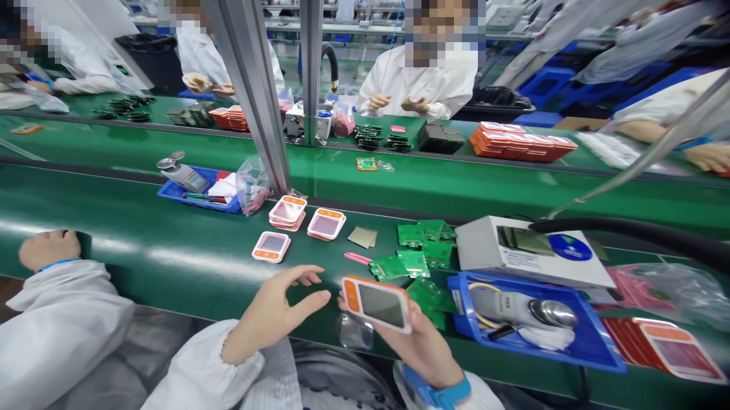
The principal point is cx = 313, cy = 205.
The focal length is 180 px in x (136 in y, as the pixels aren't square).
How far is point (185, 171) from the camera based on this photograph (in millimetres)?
450

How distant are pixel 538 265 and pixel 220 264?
594 mm

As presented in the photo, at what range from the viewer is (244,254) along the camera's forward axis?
1.364 feet

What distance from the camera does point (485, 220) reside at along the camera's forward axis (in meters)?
0.37

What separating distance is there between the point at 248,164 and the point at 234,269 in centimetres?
30.0

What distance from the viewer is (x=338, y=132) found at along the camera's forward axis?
2.311 ft

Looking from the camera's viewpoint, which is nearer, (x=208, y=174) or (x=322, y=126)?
(x=208, y=174)

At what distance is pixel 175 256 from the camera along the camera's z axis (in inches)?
16.21

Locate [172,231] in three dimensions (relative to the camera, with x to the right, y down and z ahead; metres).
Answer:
(-0.354, 0.087, 0.456)

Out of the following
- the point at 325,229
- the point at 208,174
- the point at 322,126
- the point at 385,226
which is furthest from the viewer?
the point at 322,126

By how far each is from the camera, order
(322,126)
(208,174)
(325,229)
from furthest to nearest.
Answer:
(322,126) > (208,174) > (325,229)

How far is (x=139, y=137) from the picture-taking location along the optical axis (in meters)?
1.30

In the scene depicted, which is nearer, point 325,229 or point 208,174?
point 325,229

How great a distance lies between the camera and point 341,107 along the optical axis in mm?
651

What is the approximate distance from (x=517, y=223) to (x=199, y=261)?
0.66m

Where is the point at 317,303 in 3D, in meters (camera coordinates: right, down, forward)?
(0.003, 0.142, 0.199)

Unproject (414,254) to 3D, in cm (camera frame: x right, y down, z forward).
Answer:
(22.7, 14.6, 41.2)

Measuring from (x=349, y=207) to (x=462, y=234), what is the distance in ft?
0.89

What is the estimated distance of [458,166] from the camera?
2.060ft

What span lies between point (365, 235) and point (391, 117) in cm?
84.5

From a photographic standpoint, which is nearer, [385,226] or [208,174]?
[385,226]

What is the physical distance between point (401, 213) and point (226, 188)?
46.6 centimetres

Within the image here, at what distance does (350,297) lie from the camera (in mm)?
227
